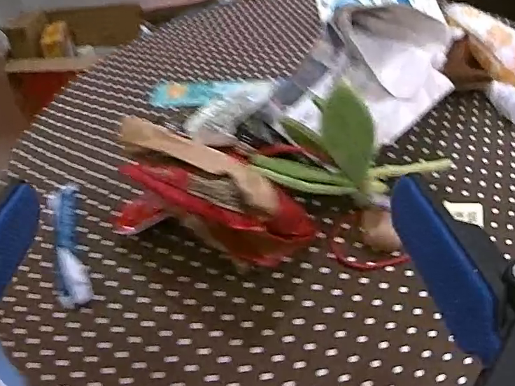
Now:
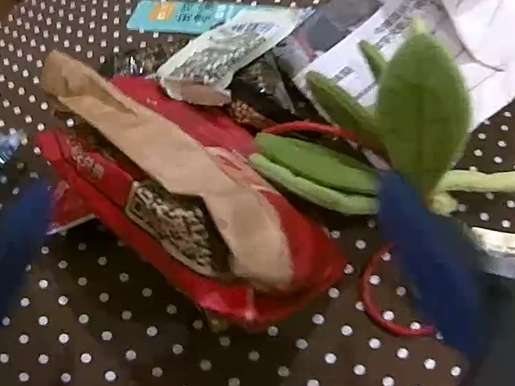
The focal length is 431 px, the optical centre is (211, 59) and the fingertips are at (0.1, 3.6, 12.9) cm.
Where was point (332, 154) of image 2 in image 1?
[301, 164]
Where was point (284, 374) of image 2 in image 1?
[288, 299]
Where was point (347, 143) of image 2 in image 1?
[311, 159]
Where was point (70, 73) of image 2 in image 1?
[143, 126]
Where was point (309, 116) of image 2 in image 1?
[283, 143]
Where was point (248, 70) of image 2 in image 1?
[244, 123]
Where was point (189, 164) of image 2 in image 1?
[219, 161]
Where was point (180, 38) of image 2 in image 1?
[192, 109]
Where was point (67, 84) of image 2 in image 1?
[142, 132]
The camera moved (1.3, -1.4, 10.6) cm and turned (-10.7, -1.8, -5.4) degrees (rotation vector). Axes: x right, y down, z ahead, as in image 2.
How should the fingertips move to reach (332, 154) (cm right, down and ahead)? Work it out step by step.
In image 1: (301, 164)
Lens distortion: small
Corrected for the turn = (301, 164) rotated by (10.7, 1.8, 5.4) degrees = (306, 90)
Parallax in y = 90 - 154 = -64 px
Pixels from centre = 90 - 59 = 31 px
Depth = (focal length * move down - pixels from centre * move ahead) / parallax = (431 * (-1.4) - 31 * 10.6) / (-64) = (-603.4 - 328.6) / (-64) = -932 / (-64) = 14.6 cm
Right of the camera: about 4.3 cm
Down from the camera: about 3.4 cm
Offset = (right, down, depth) - fingertips = (4.3, 3.4, 14.6) - (0.1, 3.6, 12.9) = (4.2, -0.2, 1.7) cm
Between the fingers? no
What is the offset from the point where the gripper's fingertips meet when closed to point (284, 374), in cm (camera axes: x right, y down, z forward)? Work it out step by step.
In image 1: (288, 299)
Lens distortion: too large to triangulate
Depth by eye: about 11.6 cm
Right of the camera: about 2.5 cm
Down from the camera: about 10.7 cm
Offset = (right, down, depth) - fingertips = (2.5, 10.7, 11.6) - (0.1, 3.6, 12.9) = (2.4, 7.1, -1.3) cm
Between the fingers? no
